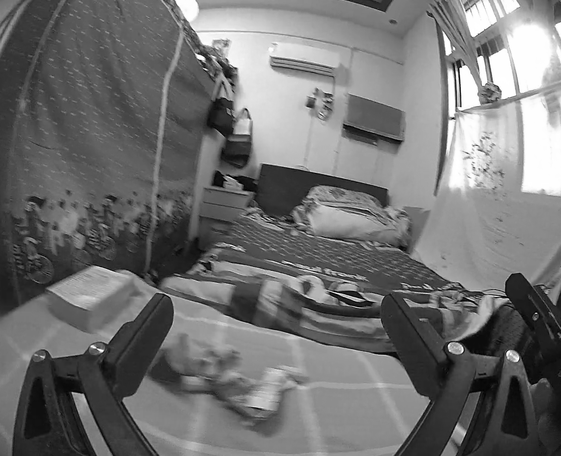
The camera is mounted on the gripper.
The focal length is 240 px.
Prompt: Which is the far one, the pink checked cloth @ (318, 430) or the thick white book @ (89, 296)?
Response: thick white book

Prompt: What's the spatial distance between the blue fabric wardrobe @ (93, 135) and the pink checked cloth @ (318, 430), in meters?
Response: 0.94

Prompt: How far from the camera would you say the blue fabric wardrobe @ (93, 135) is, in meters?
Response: 0.59

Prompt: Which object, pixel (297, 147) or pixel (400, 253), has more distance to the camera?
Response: pixel (297, 147)

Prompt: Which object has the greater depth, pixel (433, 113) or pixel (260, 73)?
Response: pixel (260, 73)

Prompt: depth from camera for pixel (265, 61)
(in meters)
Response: 2.36

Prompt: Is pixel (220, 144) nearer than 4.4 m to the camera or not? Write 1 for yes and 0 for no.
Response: 1

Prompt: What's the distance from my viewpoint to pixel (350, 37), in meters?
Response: 2.28

